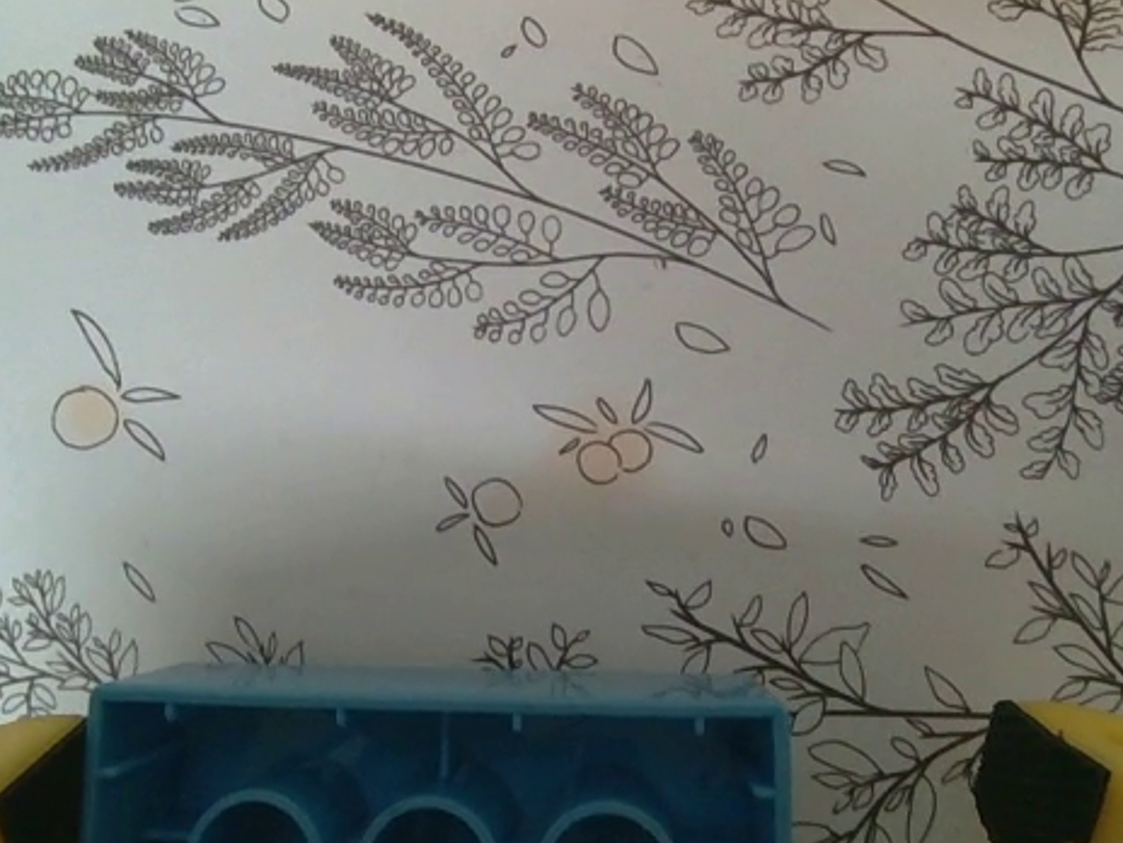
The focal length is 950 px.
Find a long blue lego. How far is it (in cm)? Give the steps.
Position in the image: (511, 764)
Edges: (85, 821), (787, 821)
Span in the image = 787 - 85 = 702 px
Physical span: about 6.3 cm
Distance from the camera = focal length * physical span / span in the image = 950 * 6.3 / 702 = 8.5 cm
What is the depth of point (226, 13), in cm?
12.3
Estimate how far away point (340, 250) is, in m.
0.117
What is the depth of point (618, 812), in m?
0.081
